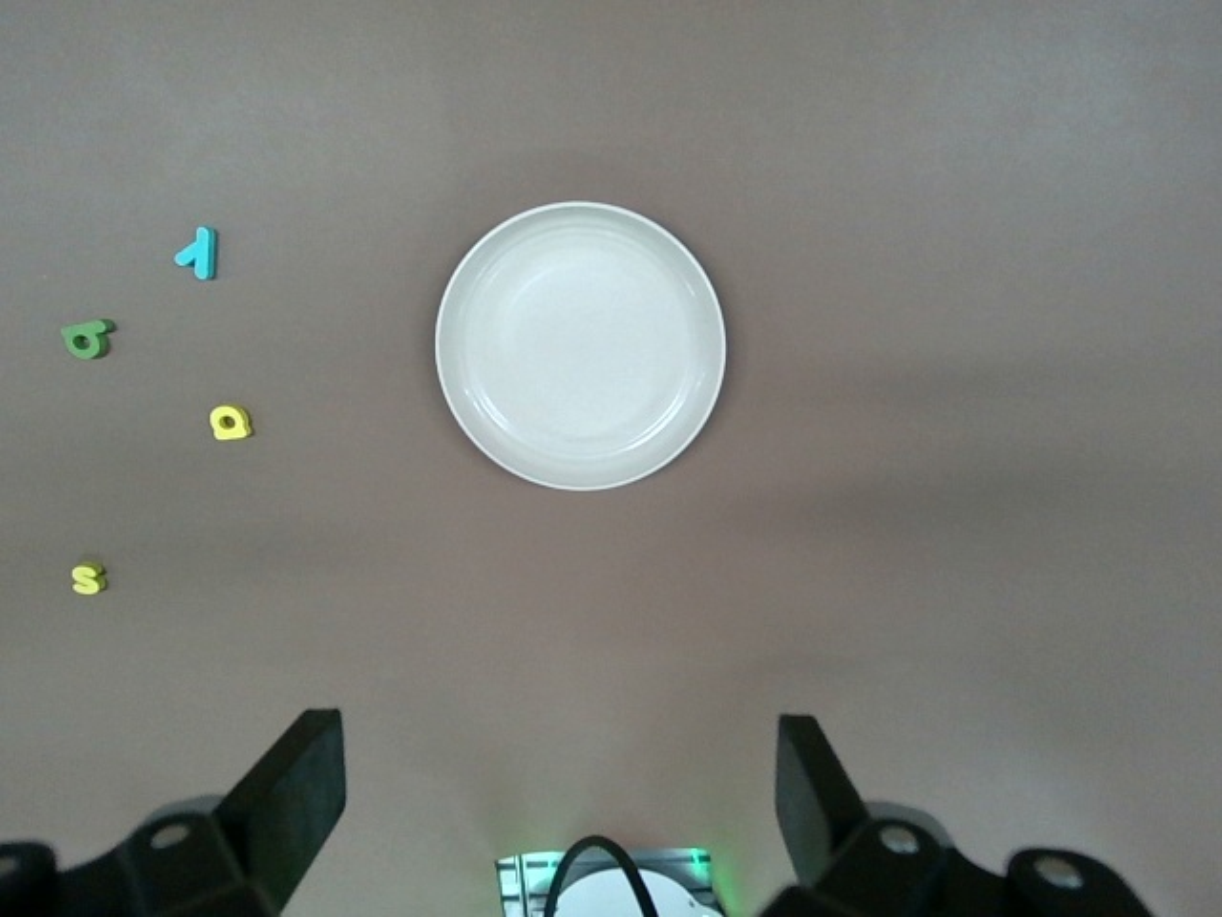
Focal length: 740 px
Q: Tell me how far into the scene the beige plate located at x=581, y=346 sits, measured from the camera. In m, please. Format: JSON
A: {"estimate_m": 0.525}
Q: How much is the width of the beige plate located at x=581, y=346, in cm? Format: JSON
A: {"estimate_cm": 20.1}
